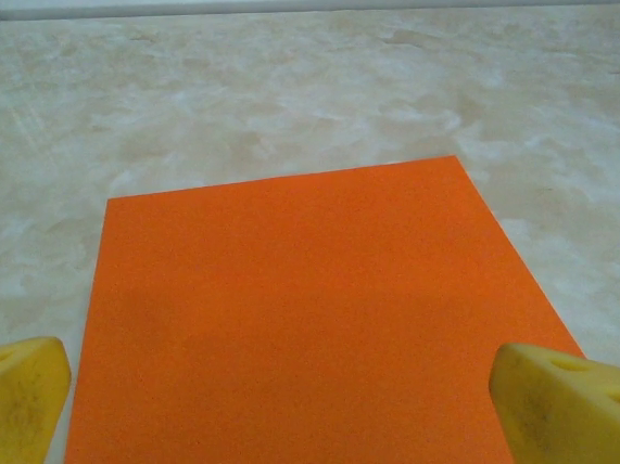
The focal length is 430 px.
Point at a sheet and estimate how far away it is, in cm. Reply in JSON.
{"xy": [305, 301], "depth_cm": 18.4}
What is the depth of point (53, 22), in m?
0.389
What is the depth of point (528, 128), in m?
0.260
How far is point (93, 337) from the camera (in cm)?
17.6
